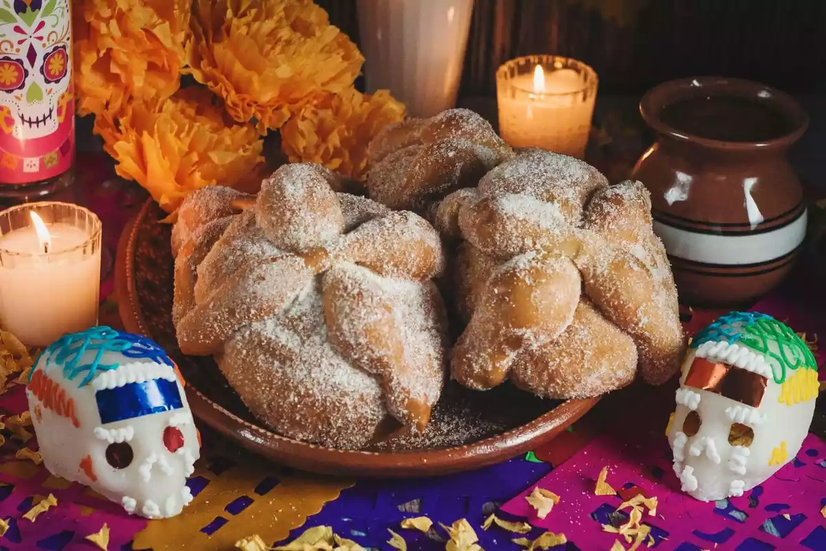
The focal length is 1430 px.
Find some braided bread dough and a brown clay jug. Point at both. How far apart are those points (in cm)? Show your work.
Braided bread dough: at (314, 305), depth ≈ 66.8 cm
Brown clay jug: at (724, 186), depth ≈ 77.9 cm
Offset across the image ≈ 22.4 cm
Depth offset = 77.9 - 66.8 = 11.1 cm
Distance = √(offset across the image² + depth offset²) = √(22.4² + 11.1²) = 25.0 cm
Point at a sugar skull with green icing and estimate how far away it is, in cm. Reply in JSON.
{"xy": [740, 405], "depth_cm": 65.6}
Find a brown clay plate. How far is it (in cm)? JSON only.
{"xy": [224, 411], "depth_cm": 66.4}
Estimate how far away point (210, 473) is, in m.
0.69
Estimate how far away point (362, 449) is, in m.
0.67
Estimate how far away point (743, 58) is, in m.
1.02
